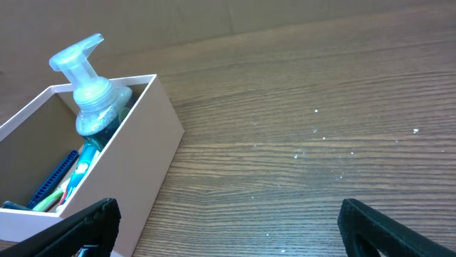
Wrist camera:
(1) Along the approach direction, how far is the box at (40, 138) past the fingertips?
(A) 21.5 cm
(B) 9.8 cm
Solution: (A)
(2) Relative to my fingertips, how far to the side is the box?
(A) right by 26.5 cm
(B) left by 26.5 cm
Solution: (B)
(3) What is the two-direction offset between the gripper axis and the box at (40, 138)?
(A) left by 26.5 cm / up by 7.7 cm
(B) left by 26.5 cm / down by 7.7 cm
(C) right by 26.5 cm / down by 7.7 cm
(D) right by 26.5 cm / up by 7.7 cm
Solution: (B)
